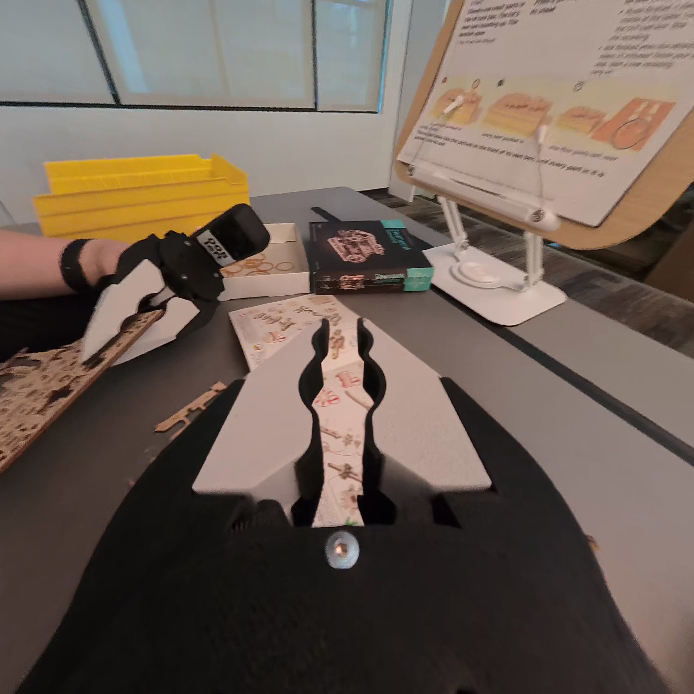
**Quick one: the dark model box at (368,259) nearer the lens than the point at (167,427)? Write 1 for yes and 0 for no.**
0

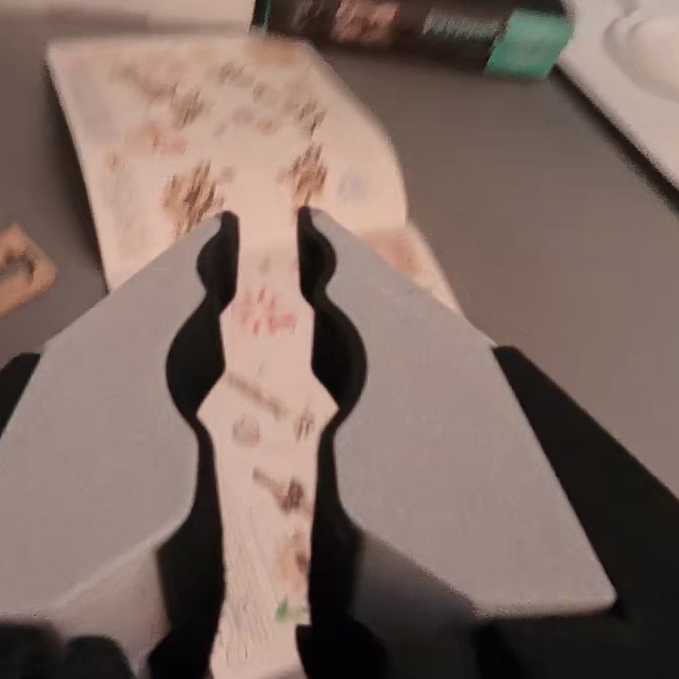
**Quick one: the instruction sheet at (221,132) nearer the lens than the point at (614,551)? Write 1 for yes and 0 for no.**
0

